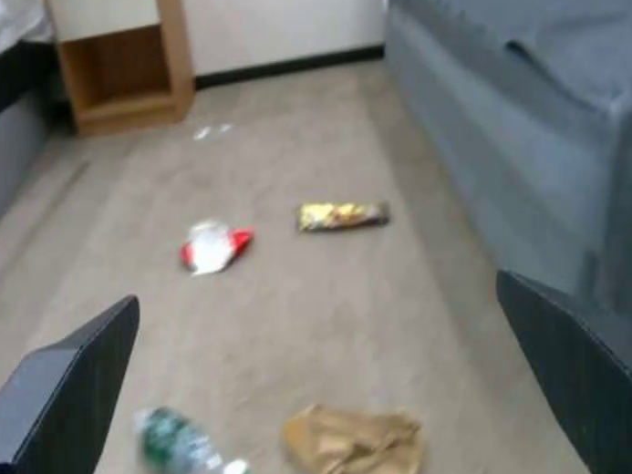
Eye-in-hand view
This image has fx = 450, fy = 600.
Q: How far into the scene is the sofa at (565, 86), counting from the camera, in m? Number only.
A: 0.583
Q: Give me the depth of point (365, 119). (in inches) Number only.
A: 57.8
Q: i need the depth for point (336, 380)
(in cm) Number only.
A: 69.9
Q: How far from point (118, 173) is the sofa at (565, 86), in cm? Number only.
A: 123.7
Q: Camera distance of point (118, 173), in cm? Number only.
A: 138.8
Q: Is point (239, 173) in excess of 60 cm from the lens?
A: yes
